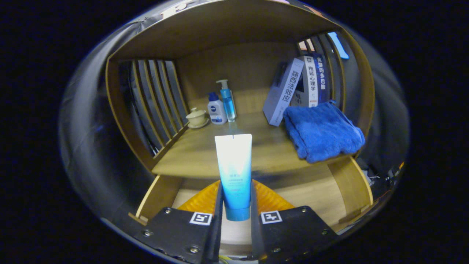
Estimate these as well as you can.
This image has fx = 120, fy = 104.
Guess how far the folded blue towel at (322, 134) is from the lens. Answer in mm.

182

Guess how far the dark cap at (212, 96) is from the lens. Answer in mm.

387

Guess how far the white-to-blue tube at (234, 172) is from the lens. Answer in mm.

119

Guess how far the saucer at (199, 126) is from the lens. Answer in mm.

433

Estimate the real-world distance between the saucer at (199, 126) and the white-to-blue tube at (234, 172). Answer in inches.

14.0

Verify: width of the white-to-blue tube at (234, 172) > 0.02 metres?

Yes

